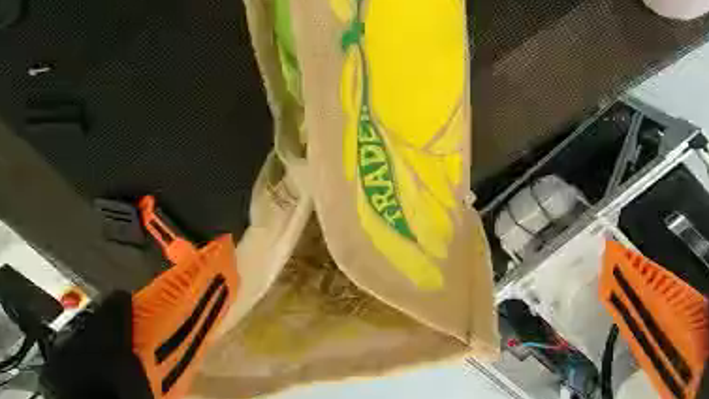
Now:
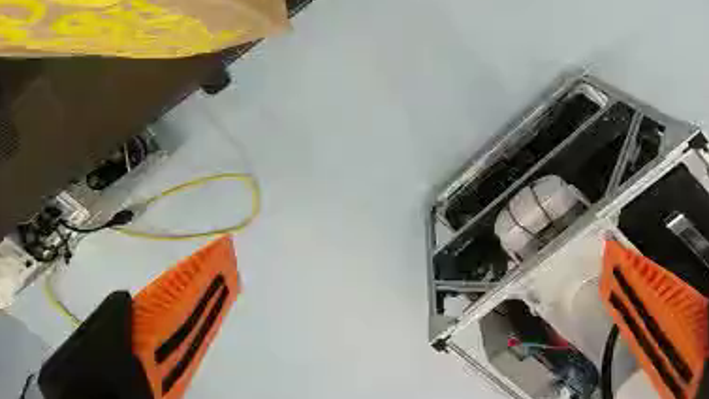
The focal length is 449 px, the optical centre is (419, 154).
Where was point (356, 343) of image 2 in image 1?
[423, 389]
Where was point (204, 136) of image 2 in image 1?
hidden
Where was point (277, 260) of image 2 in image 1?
hidden
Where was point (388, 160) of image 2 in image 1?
hidden
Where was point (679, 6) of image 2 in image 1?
out of view
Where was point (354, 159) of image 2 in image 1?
hidden
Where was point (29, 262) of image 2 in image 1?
hidden
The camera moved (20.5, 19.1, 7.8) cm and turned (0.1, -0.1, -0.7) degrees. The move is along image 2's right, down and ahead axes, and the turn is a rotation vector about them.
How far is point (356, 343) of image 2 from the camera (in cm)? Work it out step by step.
In image 1: (423, 389)
Lens distortion: small
Without the rotation = (423, 389) rotated by (-0.1, 0.1, 0.7) degrees = (421, 390)
Shift in x = 421 - 356 = 65 px
Pixels from centre = 421 - 419 = 2 px
Depth = (focal length · move right - pixels from centre · move ahead) / shift = (449 · 20.5 - 2 · 7.8) / 65 = (9204.5 - 15.6) / 65 = 9188.9 / 65 = 141.4 cm
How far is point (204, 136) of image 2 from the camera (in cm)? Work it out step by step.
In image 1: hidden, so can't triangulate
Estimated depth ≈ 116.1 cm
